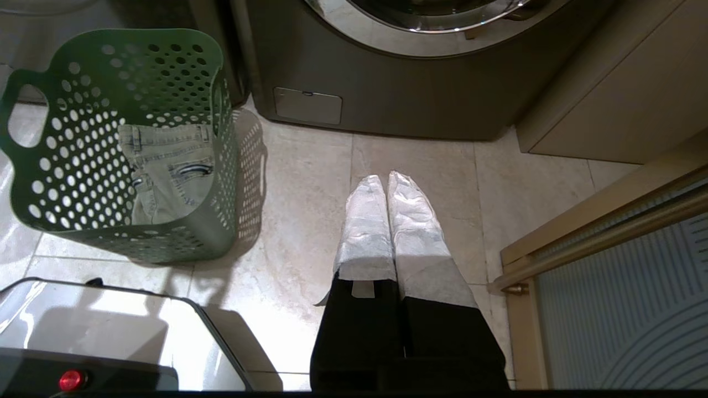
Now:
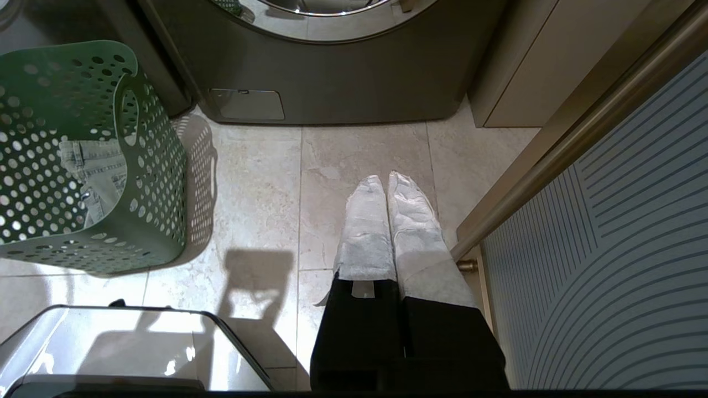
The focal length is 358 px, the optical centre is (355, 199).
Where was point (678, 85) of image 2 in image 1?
out of view
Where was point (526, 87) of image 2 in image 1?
[582, 120]
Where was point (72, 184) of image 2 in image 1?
[124, 169]
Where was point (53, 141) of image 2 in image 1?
[113, 123]
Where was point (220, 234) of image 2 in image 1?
[268, 233]
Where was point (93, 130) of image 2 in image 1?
[149, 115]
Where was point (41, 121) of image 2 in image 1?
[105, 102]
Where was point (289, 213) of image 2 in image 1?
[338, 218]
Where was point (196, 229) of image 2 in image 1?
[243, 226]
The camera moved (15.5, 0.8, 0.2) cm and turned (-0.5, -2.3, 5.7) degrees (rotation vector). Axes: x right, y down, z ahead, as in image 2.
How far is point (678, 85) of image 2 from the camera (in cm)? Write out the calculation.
In image 1: out of view, so can't triangulate
Estimated depth ≈ 28.7 cm
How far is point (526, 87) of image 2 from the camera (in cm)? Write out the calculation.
In image 1: (582, 120)
Lens distortion: small
With the camera's turn undone = (582, 120) rotated by (0.5, 2.3, -5.7) degrees = (594, 91)
Disparity in x = 594 - 526 = 68 px
Pixels from centre = 594 - 355 = 239 px
Depth = (focal length * move right - pixels from centre * move ahead) / disparity = (358 * 15.5 - 239 * 0.2) / 68 = (5549 - 47.8) / 68 = 5501.2 / 68 = 80.9 cm
